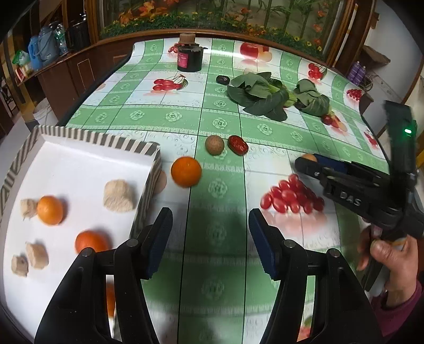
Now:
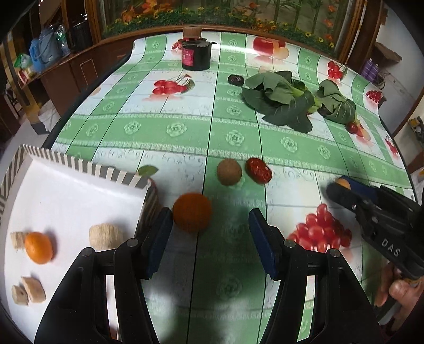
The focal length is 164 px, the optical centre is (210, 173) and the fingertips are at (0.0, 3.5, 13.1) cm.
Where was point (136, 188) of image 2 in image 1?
[145, 155]
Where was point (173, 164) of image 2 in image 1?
[171, 141]
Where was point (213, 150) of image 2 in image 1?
[203, 131]
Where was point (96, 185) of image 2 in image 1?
[110, 158]
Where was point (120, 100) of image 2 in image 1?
[124, 94]
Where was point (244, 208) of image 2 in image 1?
[226, 172]
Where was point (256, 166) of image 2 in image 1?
[235, 140]
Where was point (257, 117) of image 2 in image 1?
[239, 109]
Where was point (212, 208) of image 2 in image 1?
[201, 170]
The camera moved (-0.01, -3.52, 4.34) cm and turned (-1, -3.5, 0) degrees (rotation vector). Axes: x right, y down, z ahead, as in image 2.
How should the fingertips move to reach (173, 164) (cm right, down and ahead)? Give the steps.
In image 1: (171, 141)
Lens distortion: small
Without the rotation = (171, 141) rotated by (1, 3.5, 0) degrees = (181, 138)
Shift in y = 138 − 164 = -26 px
Pixels from centre = 138 − 173 = -35 px
Depth = (focal length × move down − pixels from centre × move ahead) ÷ shift = (164 × (-3.52) − (-35) × 4.34) ÷ (-26) = (-577.28 − (-151.9)) ÷ (-26) = -425.38 ÷ (-26) = 16.4 cm
Right of the camera ≈ -3.8 cm
Down from the camera ≈ -0.8 cm
From the fingertips = (right, down, depth) − fingertips = (-3.8, -0.8, 16.4) − (0.0, 3.5, 13.1) = (-3.8, -4.3, 3.3) cm
Would the fingertips close on that exact spot? no
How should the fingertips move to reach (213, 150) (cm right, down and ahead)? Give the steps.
In image 1: (203, 131)
Lens distortion: small
Without the rotation = (203, 131) rotated by (1, 3.5, 0) degrees = (213, 128)
Shift in y = 128 − 150 = -22 px
Pixels from centre = 128 − 173 = -45 px
Depth = (focal length × move down − pixels from centre × move ahead) ÷ shift = (164 × (-3.52) − (-45) × 4.34) ÷ (-22) = (-577.28 − (-195.3)) ÷ (-22) = -381.98 ÷ (-22) = 17.4 cm
Right of the camera = (x − centre x) × depth ÷ focal length = (213 − 210) × 17.4 ÷ 164 = 0.3 cm
Down from the camera = (y − centre y) × depth ÷ focal length = (150 − 173) × 17.4 ÷ 164 = -2.4 cm
From the fingertips = (right, down, depth) − fingertips = (0.3, -2.4, 17.4) − (0.0, 3.5, 13.1) = (0.3, -5.9, 4.3) cm
Would the fingertips close on that exact spot? no
